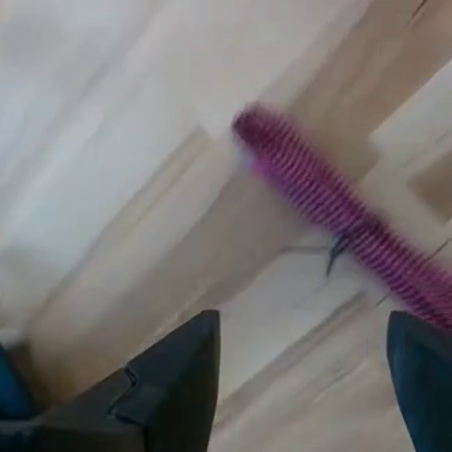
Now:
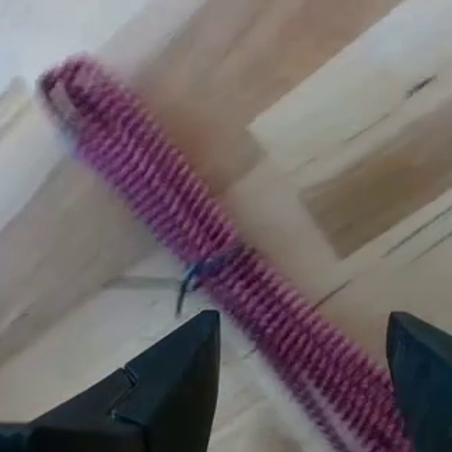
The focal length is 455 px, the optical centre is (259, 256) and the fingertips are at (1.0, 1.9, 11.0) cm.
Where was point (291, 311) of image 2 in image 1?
[413, 261]
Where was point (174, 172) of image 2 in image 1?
[322, 172]
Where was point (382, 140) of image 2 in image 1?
out of view
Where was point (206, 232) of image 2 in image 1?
[347, 212]
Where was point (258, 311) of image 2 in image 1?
[389, 263]
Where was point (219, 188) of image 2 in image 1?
[351, 182]
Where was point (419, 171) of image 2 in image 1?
out of view
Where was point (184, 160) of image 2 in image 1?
[327, 164]
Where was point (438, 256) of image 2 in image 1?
out of view
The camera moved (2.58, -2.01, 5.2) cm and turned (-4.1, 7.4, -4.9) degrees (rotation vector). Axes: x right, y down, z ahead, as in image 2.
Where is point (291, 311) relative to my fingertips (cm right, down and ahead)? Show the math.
Match in image 1: (413, 261)
Lens distortion: small
Corrected for the turn = (413, 261) rotated by (4.1, -7.4, 4.9) degrees = (350, 239)
Parallax in y = 239 − 311 = -72 px
Pixels from centre = 239 − 256 = -17 px
Depth = (focal length × move down − pixels from centre × move ahead) ÷ parallax = (455 × (-2.01) − (-17) × 5.2) ÷ (-72) = (-914.55 − (-88.4)) ÷ (-72) = -826.15 ÷ (-72) = 11.5 cm
Right of the camera = (x − centre x) × depth ÷ focal length = (291 − 259) × 11.5 ÷ 455 = 0.8 cm
Down from the camera = (y − centre y) × depth ÷ focal length = (311 − 256) × 11.5 ÷ 455 = 1.4 cm
From the fingertips = (right, down, depth) − fingertips = (0.8, 1.4, 11.5) − (1.0, 1.9, 11.0) = (-0.2, -0.5, 0.5) cm
Between the fingers? maybe
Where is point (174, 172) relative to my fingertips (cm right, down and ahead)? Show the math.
Match in image 1: (322, 172)
Lens distortion: small
Corrected for the turn = (322, 172) rotated by (4.1, -7.4, 4.9) degrees = (272, 142)
Parallax in x = 272 − 174 = 98 px
Pixels from centre = 272 − 259 = 13 px
Depth = (focal length × move right − pixels from centre × move ahead) ÷ parallax = (455 × 2.58 − 13 × 5.2) ÷ 98 = (1173.9 − 67.6) ÷ 98 = 1106.3 ÷ 98 = 11.3 cm
Right of the camera = (x − centre x) × depth ÷ focal length = (174 − 259) × 11.3 ÷ 455 = -2.1 cm
Down from the camera = (y − centre y) × depth ÷ focal length = (172 − 256) × 11.3 ÷ 455 = -2.1 cm
From the fingertips = (right, down, depth) − fingertips = (-2.1, -2.1, 11.3) − (1.0, 1.9, 11.0) = (-3.1, -4.0, 0.3) cm
Between the fingers? no
